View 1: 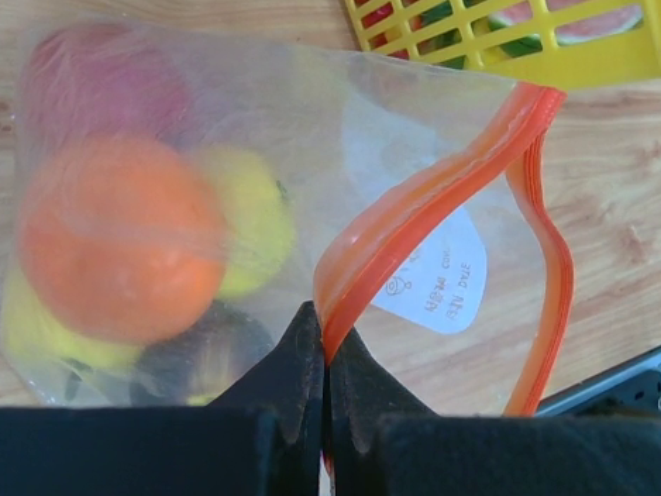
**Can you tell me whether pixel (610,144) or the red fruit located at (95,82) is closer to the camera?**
The red fruit located at (95,82).

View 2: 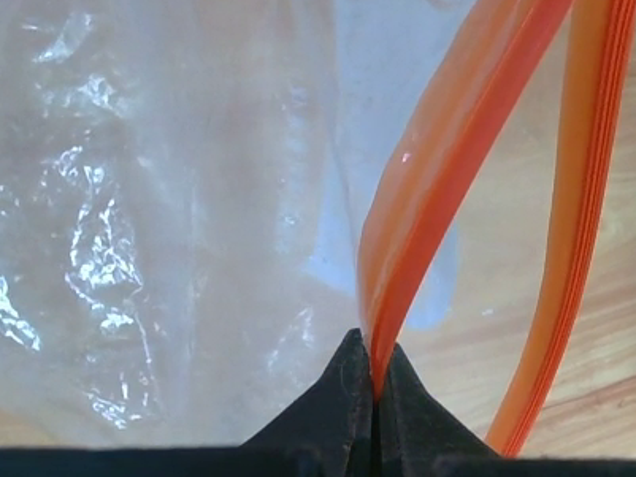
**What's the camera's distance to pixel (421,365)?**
0.338 meters.

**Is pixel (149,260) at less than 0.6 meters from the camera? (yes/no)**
Yes.

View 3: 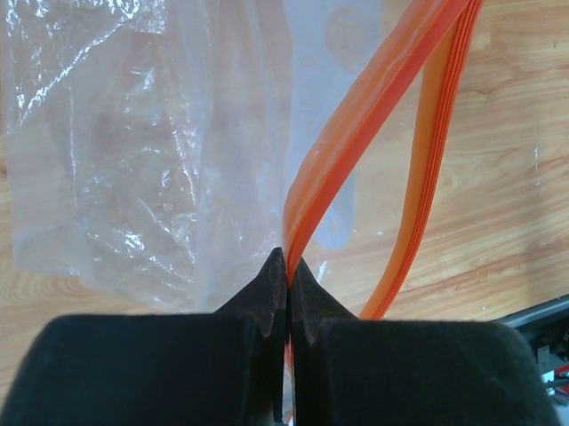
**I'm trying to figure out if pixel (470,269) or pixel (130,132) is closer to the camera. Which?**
Pixel (130,132).

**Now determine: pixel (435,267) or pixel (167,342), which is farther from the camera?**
Pixel (435,267).

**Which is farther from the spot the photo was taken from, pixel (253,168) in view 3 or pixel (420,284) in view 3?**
Pixel (420,284) in view 3.

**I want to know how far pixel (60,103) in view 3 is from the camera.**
0.247 meters.

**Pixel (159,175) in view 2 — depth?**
0.299 meters.

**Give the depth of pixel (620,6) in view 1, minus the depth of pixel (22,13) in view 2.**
-0.075 meters.

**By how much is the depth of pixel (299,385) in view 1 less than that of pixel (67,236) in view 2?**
0.203 meters.

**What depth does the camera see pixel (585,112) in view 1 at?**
0.517 meters.

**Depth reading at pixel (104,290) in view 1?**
0.242 meters.

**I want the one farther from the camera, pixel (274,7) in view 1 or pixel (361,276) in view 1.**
Pixel (274,7) in view 1.

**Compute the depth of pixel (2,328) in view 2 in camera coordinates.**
0.294 meters.

